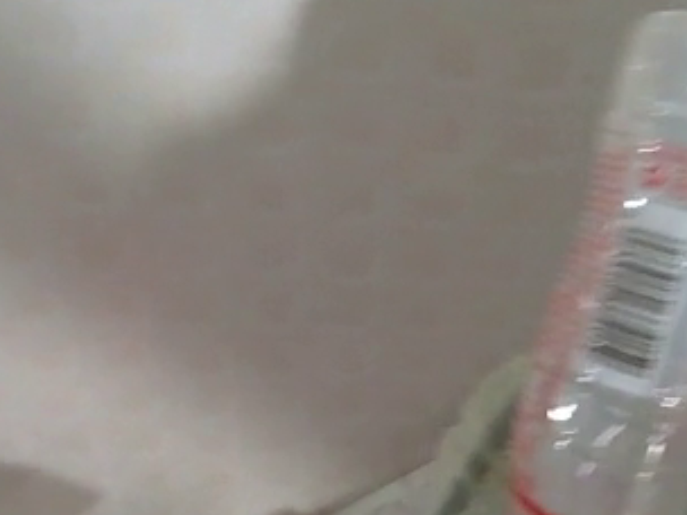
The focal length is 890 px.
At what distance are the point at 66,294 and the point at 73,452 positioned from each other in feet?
0.533

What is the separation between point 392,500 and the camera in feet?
2.205

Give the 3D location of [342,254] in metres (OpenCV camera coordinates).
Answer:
(0.000, -0.002, 0.531)

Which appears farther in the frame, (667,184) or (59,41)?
(59,41)

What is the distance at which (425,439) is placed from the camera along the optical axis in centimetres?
66.9

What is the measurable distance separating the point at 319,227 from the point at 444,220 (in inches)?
2.84

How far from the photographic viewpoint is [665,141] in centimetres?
20.3

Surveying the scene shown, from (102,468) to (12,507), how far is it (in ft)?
0.279

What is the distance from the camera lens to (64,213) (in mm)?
499

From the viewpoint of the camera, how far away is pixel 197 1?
1.368 ft

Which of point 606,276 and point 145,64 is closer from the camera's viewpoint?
point 606,276

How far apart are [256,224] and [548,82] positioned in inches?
7.09

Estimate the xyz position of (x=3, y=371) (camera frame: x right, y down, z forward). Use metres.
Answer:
(-0.213, 0.072, 0.586)

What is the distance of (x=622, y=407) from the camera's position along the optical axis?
209 mm

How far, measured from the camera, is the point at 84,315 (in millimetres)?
554

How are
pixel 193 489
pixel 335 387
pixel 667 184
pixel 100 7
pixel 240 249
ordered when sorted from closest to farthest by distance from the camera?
1. pixel 667 184
2. pixel 100 7
3. pixel 240 249
4. pixel 335 387
5. pixel 193 489

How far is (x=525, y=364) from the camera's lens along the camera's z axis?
10.51 inches

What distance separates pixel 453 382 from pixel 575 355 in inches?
16.31

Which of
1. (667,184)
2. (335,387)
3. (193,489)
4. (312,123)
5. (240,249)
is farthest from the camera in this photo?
(193,489)

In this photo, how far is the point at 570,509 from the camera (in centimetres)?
21.9

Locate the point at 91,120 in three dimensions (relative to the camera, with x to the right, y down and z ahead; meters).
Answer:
(-0.124, -0.068, 0.459)

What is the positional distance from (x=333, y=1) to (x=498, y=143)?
12.3 centimetres

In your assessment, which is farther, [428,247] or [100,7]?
[428,247]
